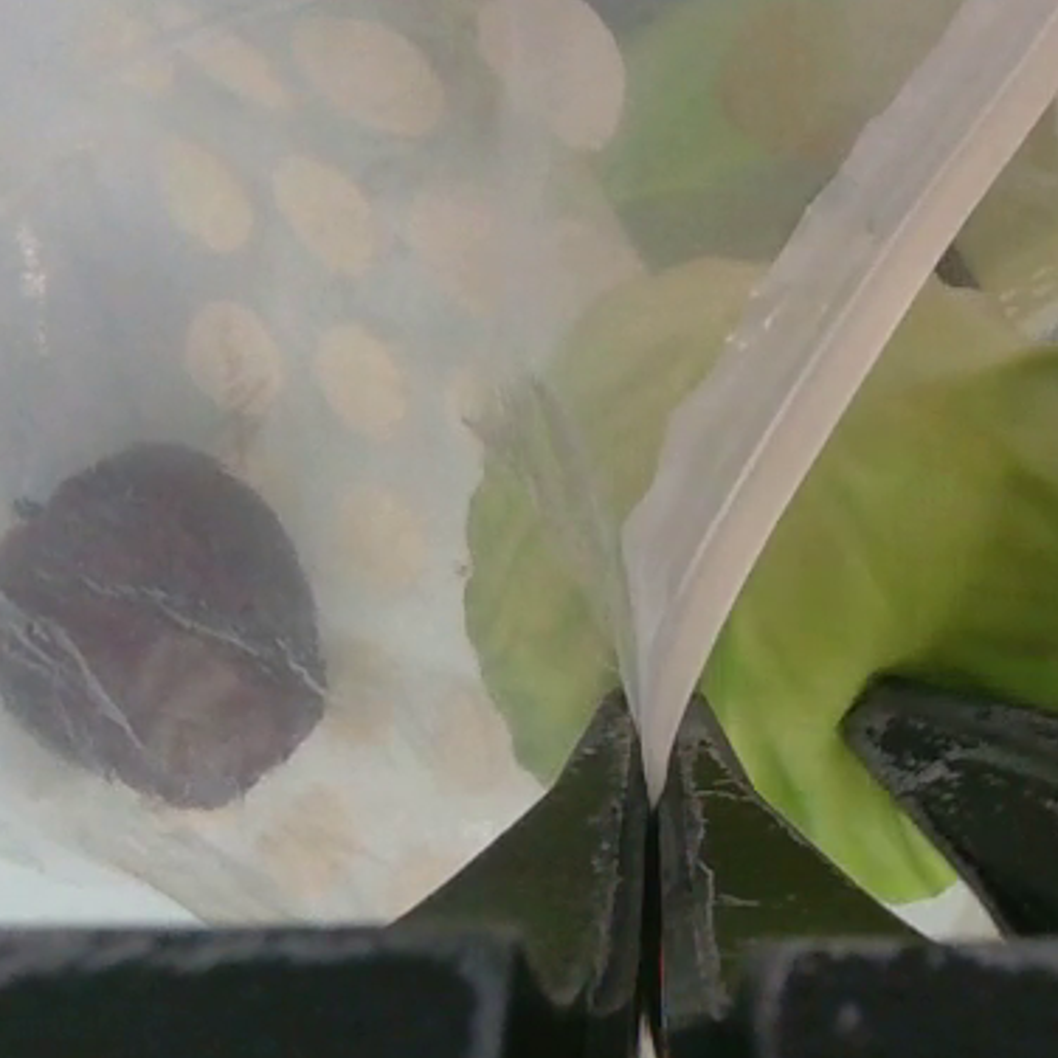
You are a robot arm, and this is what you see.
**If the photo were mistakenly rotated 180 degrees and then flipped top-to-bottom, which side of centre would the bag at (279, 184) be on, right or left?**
Right.

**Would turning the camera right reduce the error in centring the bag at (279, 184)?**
No.

